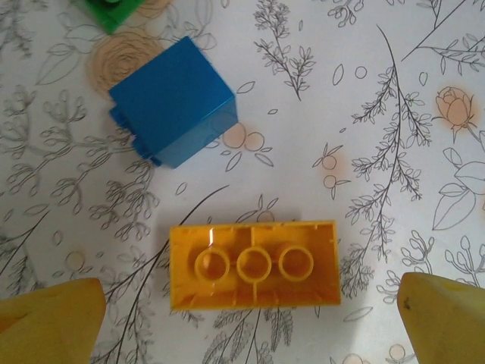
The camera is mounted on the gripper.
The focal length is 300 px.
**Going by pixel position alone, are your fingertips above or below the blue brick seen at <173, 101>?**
below

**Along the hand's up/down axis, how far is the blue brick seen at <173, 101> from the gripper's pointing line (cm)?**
up 5.1cm

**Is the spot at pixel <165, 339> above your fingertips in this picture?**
no

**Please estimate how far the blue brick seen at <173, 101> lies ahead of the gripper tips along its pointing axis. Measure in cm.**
approximately 4.3cm

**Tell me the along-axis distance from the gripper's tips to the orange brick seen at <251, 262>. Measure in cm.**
approximately 2.3cm

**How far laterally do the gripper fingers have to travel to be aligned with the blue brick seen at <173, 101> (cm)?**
left 2.9cm

